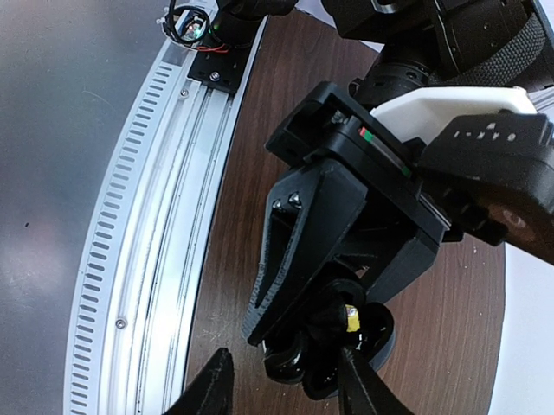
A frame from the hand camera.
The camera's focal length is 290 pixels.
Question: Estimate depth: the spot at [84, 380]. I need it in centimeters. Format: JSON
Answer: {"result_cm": 21.9}

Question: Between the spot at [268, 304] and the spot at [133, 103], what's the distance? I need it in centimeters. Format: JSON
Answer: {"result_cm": 30.6}

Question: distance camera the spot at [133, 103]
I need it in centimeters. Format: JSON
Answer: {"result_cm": 30.5}

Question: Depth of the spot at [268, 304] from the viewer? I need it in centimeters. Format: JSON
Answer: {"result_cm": 10.7}

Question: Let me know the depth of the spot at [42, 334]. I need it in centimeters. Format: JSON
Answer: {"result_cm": 21.2}

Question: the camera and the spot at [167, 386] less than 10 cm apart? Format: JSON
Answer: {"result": false}

